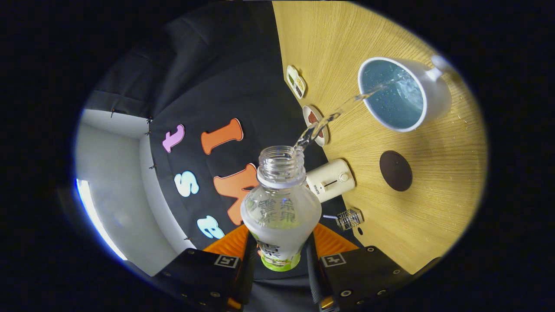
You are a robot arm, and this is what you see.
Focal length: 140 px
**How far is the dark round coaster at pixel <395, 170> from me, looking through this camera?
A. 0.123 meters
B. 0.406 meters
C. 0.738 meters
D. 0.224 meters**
D. 0.224 meters

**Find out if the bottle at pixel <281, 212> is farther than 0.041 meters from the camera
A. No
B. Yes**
B. Yes

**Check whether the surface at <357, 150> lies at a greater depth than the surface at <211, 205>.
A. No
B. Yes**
A. No

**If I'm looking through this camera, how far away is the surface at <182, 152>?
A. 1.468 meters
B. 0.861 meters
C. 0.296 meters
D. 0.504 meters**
B. 0.861 meters

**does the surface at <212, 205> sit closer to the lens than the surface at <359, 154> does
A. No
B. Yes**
A. No

